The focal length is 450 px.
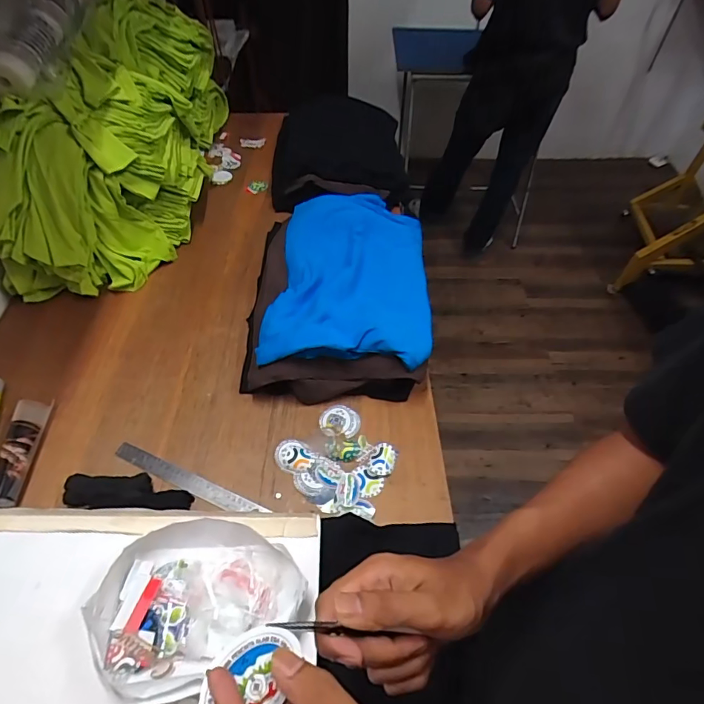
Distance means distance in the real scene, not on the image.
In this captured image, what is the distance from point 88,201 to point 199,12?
927mm

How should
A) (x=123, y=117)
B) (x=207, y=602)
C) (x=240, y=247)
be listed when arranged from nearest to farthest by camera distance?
(x=207, y=602) < (x=123, y=117) < (x=240, y=247)

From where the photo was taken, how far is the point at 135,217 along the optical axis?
98.6 centimetres

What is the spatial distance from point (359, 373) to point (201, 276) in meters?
0.482

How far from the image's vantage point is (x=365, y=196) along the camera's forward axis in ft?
3.665

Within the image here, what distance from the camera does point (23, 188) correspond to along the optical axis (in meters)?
0.843

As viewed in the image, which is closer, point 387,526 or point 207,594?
point 207,594

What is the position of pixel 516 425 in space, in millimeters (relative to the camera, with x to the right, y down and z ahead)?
(632, 282, 1749)

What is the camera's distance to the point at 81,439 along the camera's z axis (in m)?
0.772

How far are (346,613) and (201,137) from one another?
4.395 feet

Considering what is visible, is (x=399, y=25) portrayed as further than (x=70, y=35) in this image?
Yes

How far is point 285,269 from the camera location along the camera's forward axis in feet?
3.181

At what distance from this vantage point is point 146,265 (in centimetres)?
101.1

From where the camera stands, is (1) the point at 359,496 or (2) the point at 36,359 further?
(2) the point at 36,359

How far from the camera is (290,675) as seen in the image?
0.245 meters

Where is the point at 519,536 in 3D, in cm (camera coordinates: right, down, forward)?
(13.4, 14.6, 36.4)

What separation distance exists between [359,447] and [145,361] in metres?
0.454

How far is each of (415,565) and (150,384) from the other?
68.5 centimetres

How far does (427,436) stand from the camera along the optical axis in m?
0.814

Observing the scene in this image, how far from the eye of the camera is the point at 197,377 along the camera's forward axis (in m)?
0.871

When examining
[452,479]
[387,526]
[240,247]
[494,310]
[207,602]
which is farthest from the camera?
[494,310]

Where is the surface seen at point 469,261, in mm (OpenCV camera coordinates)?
(615, -473, 2350)

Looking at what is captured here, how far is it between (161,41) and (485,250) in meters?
1.836
